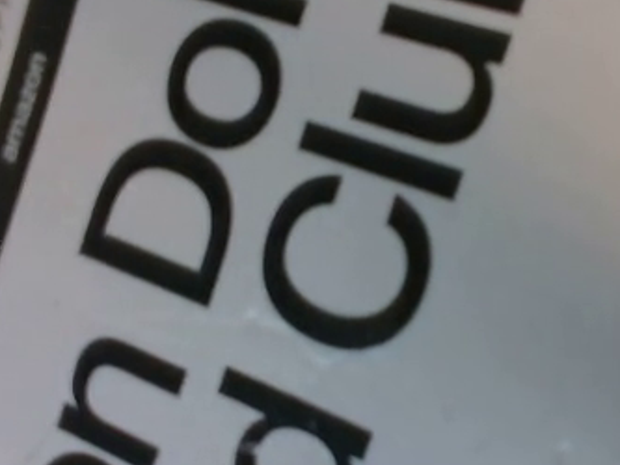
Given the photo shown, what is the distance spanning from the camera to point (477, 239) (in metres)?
0.131

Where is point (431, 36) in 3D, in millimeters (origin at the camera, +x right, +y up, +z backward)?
(15, 24, -137)

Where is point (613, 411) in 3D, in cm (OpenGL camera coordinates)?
(3.3, -2.0, -12.2)

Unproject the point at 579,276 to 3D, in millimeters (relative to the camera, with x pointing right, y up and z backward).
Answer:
(30, -5, -125)

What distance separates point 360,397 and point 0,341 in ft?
0.182

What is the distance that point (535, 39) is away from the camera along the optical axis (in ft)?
0.431

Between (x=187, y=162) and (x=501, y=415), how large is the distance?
0.053 meters

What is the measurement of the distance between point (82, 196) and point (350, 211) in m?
0.040

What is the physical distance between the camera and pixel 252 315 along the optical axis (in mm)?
143

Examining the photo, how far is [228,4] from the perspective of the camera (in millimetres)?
151

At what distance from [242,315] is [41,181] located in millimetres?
37

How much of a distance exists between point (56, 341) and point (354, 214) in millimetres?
47

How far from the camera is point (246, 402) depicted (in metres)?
0.143

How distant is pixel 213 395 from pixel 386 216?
33 millimetres

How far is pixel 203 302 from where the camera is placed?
147 mm

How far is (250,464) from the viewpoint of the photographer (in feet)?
0.466

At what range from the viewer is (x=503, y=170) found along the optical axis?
0.429ft

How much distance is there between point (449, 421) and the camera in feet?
0.426
